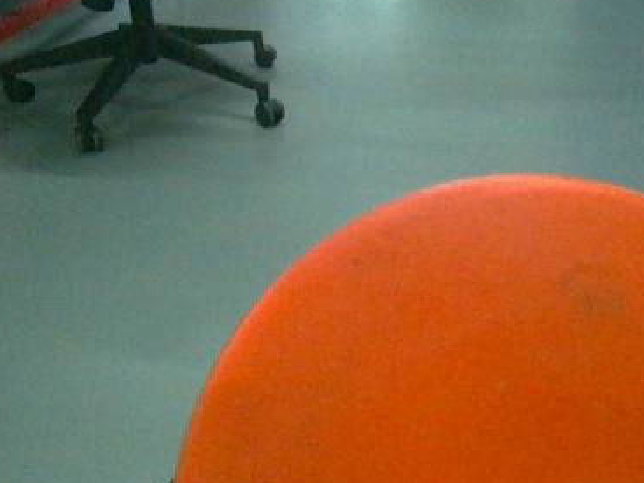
- I'd like the distance from the camera to pixel (499, 300). (in centimetres)
- Its depth is about 8.0 centimetres.
- Between pixel (422, 392) and pixel (203, 128), how far is it? (in centimetres)
- I'd say 154.5 centimetres.
- Let me check the distance from pixel (609, 336) to pixel (429, 350). (in centimetres)
- Close to 2.1 centimetres.
- Pixel (429, 350) — depth? (in centimetres)
- About 8.0 centimetres from the camera.
- What depth does the camera see pixel (609, 336) at? (in centimetres)
- Close to 7.8 centimetres.
